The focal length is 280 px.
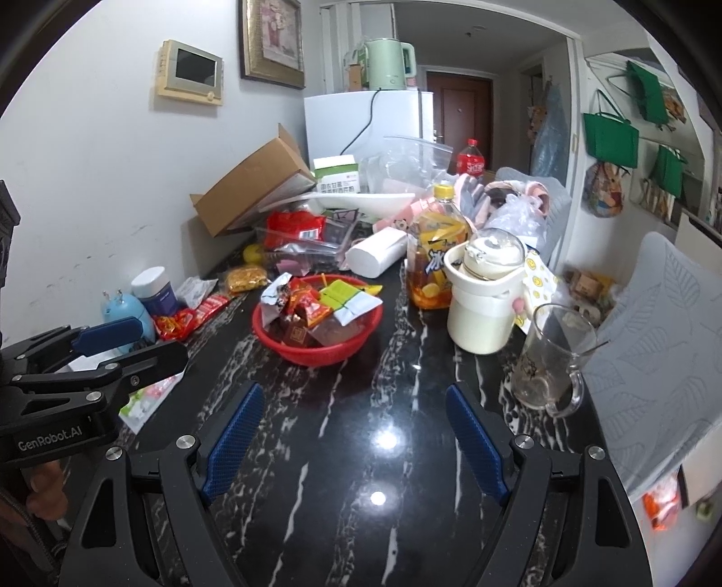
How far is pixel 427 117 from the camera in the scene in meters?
0.854

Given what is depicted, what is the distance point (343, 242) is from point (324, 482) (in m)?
0.445

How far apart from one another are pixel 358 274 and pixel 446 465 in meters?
0.403

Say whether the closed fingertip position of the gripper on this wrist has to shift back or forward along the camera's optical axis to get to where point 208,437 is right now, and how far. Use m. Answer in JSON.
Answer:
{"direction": "back", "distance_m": 0.053}

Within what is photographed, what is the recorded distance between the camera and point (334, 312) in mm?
335

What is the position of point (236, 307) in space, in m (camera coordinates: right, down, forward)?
(-0.223, -0.001, 0.490)

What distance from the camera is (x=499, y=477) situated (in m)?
0.062

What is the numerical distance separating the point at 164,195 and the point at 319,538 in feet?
2.107

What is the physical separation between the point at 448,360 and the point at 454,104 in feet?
12.789

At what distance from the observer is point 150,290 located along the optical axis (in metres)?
0.396

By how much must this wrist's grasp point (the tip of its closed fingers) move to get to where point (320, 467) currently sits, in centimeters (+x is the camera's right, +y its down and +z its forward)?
(-3.6, 12.6, 12.1)

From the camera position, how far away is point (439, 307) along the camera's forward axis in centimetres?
45.2

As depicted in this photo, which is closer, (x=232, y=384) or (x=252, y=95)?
(x=232, y=384)

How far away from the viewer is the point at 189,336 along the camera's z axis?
0.426m

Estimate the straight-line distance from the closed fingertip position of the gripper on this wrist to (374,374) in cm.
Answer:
22.9

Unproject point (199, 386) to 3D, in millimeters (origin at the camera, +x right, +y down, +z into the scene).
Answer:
(-219, 110, 337)

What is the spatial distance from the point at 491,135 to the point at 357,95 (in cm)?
308.3

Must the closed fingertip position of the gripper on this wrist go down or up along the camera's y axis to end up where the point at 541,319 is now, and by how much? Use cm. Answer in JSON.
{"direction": "up", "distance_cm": 2.4}

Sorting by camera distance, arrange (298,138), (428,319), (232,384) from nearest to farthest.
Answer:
1. (232,384)
2. (428,319)
3. (298,138)

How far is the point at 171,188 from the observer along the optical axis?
470 mm

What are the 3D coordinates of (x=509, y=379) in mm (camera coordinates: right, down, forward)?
(205, 95, 321)

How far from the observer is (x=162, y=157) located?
1.370 ft

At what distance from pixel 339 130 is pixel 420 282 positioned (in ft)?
2.759

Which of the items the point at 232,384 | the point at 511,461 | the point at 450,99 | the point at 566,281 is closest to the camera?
the point at 511,461

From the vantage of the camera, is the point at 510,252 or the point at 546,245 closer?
the point at 510,252

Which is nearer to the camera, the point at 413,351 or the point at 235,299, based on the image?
the point at 413,351

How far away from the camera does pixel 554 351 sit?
22.1 centimetres
